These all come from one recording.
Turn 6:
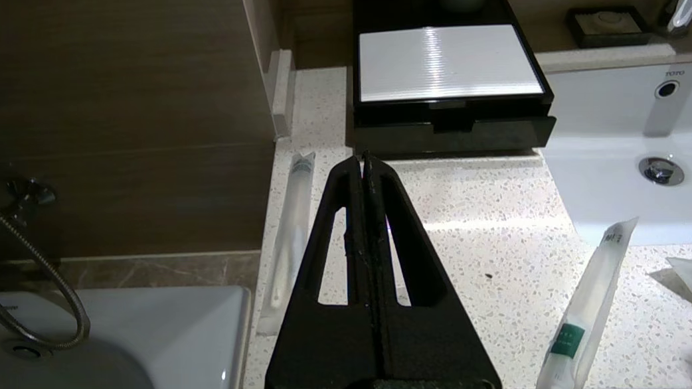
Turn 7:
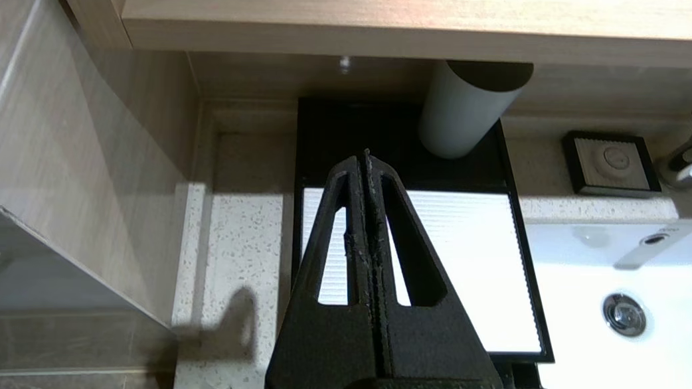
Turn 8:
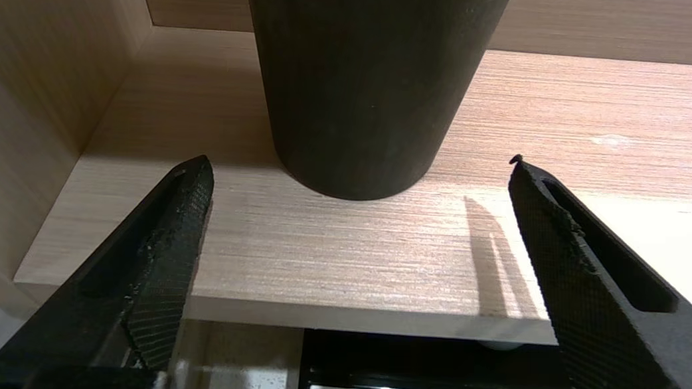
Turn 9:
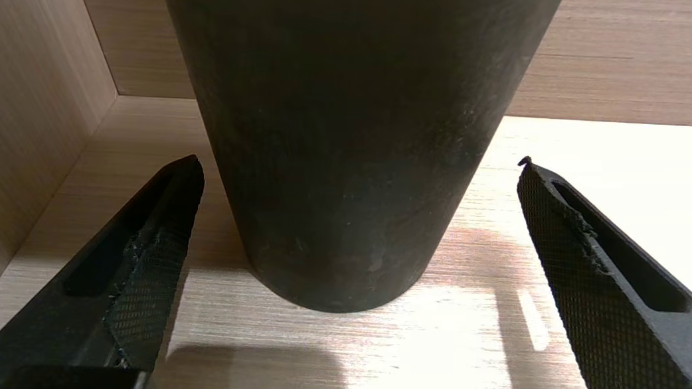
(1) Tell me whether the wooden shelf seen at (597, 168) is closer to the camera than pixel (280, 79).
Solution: no
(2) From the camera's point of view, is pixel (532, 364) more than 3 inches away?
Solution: yes
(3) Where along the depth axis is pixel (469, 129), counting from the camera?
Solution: about 3.0 inches
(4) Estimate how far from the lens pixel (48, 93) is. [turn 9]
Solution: about 5.3 inches
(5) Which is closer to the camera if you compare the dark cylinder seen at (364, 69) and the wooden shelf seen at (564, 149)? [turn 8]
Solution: the dark cylinder
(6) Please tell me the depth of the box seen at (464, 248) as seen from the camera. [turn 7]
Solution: about 15.9 inches
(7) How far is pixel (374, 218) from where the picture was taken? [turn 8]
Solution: about 5.9 inches
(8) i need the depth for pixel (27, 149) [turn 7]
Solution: about 6.5 inches
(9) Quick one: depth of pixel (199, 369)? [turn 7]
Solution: about 15.3 inches
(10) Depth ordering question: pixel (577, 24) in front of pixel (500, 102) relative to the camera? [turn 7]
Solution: yes
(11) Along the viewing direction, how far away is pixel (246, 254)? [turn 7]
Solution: about 17.7 inches
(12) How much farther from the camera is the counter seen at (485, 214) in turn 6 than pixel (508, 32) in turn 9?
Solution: 15.8 inches
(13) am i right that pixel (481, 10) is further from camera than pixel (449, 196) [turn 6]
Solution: yes
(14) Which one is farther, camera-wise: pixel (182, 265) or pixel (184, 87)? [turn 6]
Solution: pixel (182, 265)
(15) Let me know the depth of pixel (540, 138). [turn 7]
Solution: about 21.8 inches
